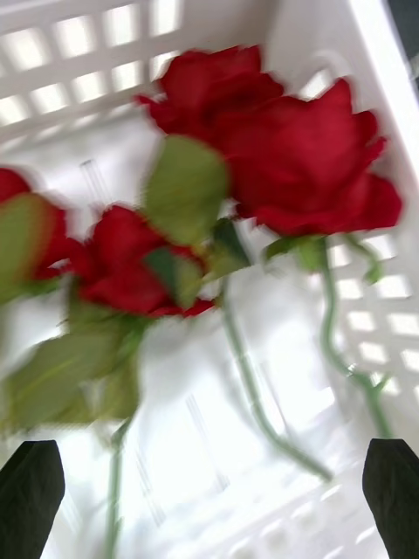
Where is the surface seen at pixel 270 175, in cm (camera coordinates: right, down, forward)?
(3.0, -4.9, 15.9)

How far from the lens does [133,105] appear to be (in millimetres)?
238

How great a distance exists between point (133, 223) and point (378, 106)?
0.447 ft

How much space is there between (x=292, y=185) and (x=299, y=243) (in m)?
0.028

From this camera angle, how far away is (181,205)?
168 mm

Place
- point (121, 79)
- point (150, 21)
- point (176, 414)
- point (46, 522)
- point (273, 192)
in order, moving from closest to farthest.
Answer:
point (46, 522) < point (273, 192) < point (150, 21) < point (121, 79) < point (176, 414)

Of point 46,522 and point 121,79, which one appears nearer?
point 46,522

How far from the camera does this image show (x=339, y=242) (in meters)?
0.232

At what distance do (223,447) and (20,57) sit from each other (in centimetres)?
26.8

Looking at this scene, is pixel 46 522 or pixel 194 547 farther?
pixel 194 547

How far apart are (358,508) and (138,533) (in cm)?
15.1

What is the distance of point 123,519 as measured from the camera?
231 millimetres

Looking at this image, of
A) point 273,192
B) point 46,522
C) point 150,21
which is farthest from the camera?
point 150,21

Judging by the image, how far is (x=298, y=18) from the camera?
0.630 feet

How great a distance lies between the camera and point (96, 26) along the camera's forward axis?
175 millimetres

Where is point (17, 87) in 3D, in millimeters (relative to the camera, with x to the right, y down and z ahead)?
(-106, -109, 192)

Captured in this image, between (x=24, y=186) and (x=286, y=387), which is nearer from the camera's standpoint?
(x=24, y=186)

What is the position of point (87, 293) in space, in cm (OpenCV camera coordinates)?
(-6.2, 0.7, 18.2)

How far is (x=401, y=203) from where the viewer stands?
0.167m

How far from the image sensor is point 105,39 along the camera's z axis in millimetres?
184

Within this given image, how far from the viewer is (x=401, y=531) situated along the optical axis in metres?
0.082

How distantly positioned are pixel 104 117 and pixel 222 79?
3.97 inches

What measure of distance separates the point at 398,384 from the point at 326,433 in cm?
6.6
